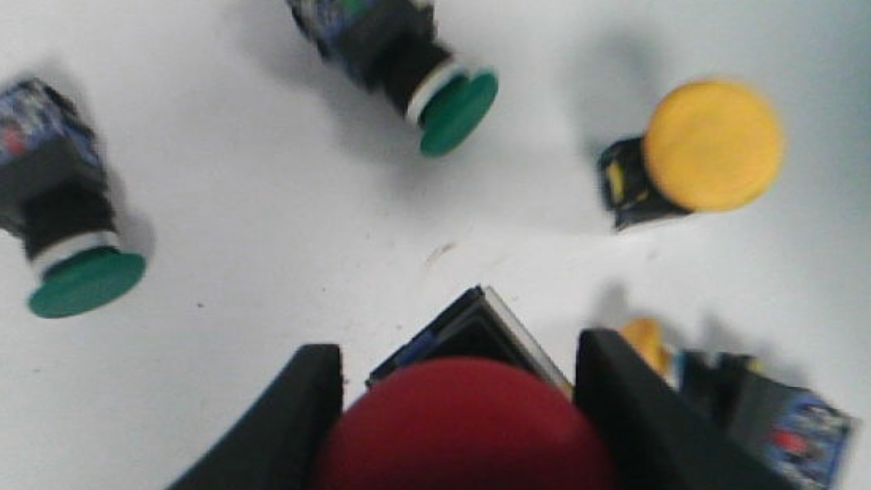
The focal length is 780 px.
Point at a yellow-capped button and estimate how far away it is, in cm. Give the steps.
Pixel: (716, 135)
Edge pixels: (643, 145), (784, 145)
Size in the image = 784 − 643 = 141 px
True size ≈ 3.9 cm
Distance = focal length × true size ÷ size in the image = 780 × 3.9 ÷ 141 = 21.6 cm
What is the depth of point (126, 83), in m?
0.29
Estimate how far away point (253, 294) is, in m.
0.28
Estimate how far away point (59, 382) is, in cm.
26.7
